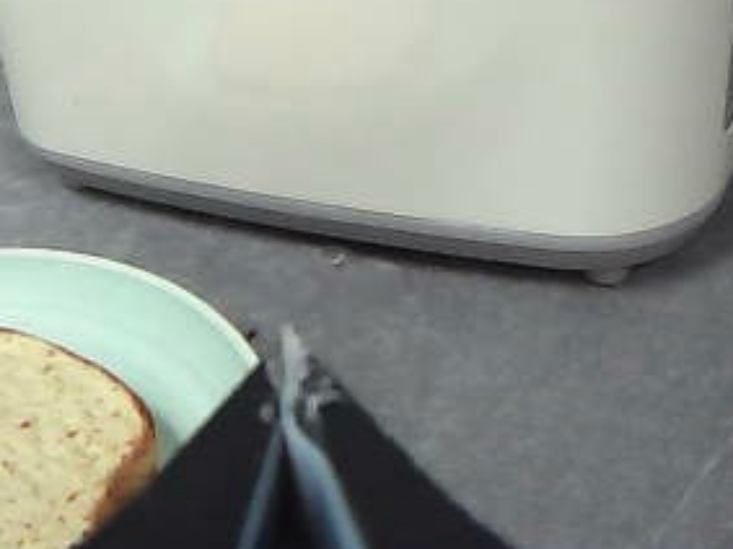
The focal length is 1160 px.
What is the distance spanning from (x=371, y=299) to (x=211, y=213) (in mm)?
72

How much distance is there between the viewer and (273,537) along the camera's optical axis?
116mm

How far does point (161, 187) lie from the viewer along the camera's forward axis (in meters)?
0.383

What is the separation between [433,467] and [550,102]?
100 mm

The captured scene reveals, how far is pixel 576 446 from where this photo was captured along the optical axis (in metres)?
0.304

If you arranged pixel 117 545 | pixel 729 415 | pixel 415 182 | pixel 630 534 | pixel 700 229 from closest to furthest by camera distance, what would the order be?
pixel 117 545
pixel 630 534
pixel 729 415
pixel 415 182
pixel 700 229

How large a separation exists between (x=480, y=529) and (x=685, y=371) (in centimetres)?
23.9

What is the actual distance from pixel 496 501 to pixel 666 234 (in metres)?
0.100

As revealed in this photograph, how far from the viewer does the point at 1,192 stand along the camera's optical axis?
0.416 metres

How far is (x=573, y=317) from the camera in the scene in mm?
344

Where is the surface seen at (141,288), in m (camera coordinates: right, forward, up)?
(-0.066, 0.339, -0.004)

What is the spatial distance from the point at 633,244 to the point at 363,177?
80 millimetres

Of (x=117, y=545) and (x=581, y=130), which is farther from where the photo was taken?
(x=581, y=130)

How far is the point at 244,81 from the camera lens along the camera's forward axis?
1.120ft

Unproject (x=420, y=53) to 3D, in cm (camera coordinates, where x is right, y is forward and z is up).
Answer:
(1.5, 31.4, 6.0)

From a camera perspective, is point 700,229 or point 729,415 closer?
point 729,415

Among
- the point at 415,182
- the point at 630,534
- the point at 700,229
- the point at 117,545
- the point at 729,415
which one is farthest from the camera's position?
the point at 700,229

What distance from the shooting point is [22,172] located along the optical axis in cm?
42.7

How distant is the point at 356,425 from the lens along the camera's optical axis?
11.5 centimetres

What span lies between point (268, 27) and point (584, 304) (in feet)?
0.401

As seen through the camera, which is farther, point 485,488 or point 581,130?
point 581,130

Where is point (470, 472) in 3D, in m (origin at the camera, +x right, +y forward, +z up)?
(0.025, 0.298, -0.049)

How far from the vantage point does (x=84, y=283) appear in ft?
1.143
